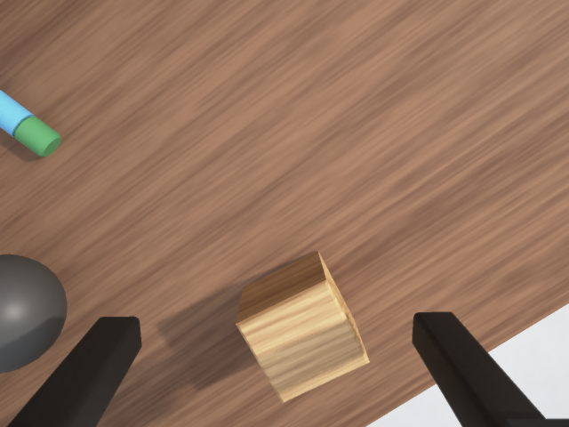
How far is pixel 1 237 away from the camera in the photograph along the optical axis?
0.175 meters

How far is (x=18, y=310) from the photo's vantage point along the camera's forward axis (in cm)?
14.5

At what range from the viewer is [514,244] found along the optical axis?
0.178 metres

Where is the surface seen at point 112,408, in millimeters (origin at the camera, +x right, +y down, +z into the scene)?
(-77, 87, 193)

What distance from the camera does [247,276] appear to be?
0.180 m

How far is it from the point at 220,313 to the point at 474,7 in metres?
0.155

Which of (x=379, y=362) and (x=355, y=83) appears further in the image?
(x=379, y=362)

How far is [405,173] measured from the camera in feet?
0.563

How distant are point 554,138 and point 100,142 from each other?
177 millimetres

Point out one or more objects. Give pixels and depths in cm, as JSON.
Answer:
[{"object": "block", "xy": [300, 327], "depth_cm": 14.8}, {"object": "ball", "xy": [28, 310], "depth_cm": 14.7}]

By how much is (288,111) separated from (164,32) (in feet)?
0.176

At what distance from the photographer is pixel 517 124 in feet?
0.550

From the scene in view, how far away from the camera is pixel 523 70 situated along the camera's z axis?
0.164 m

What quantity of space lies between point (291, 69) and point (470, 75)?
0.068 m

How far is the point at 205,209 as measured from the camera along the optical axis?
17.4 cm

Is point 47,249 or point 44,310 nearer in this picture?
point 44,310

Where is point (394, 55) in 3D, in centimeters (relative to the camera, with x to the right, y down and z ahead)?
(4.1, -5.9, 16.2)

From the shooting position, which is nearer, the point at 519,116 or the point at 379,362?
the point at 519,116
